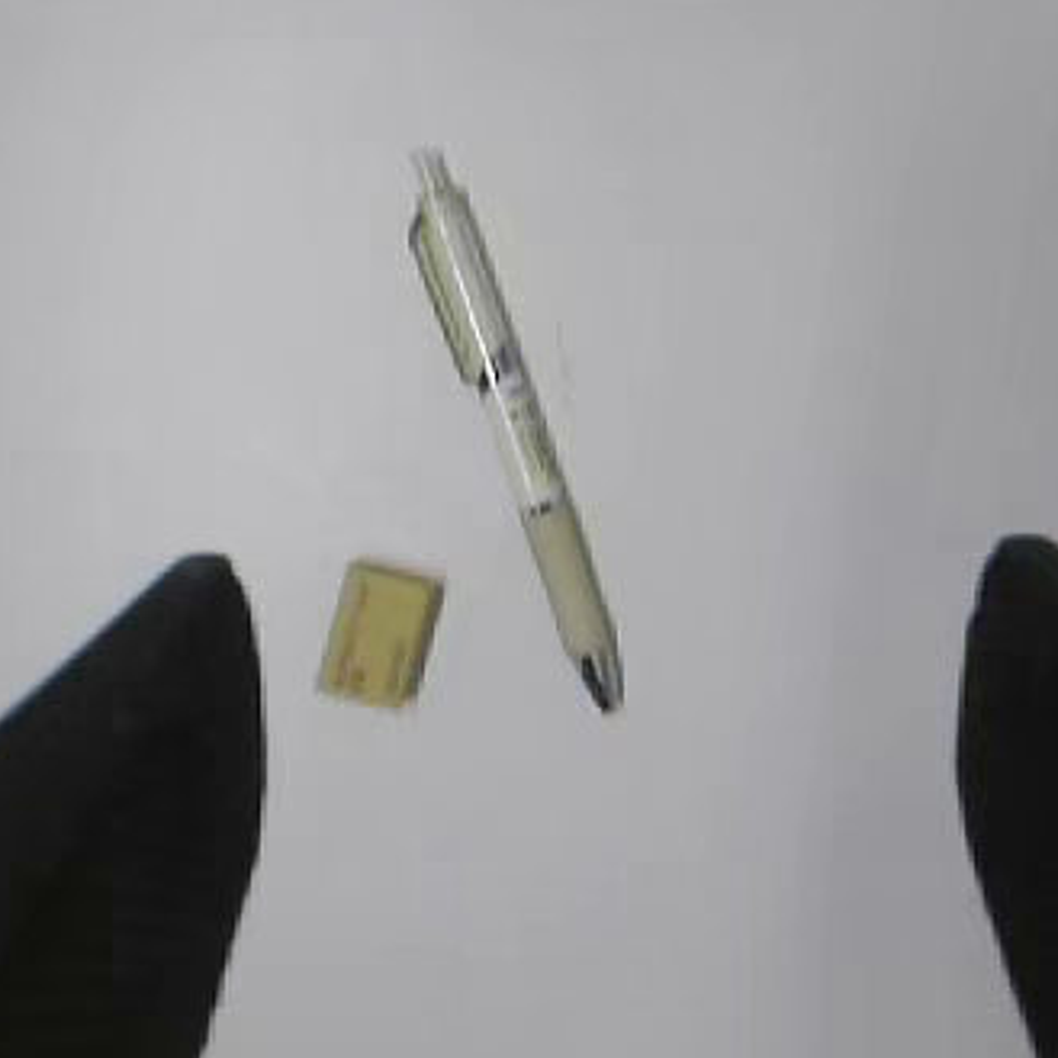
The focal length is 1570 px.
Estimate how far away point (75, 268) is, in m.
0.391
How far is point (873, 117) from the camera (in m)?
0.389
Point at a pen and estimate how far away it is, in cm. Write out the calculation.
Location: (451, 255)
Edge pixels: (417, 156), (610, 712)
Size in the image = √((610 - 417)² + (712 - 156)²) = 589 px
Real size ≈ 14.4 cm
Distance = focal length × real size / size in the image = 1570 × 14.4 / 589 = 38.4 cm
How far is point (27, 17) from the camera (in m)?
0.391
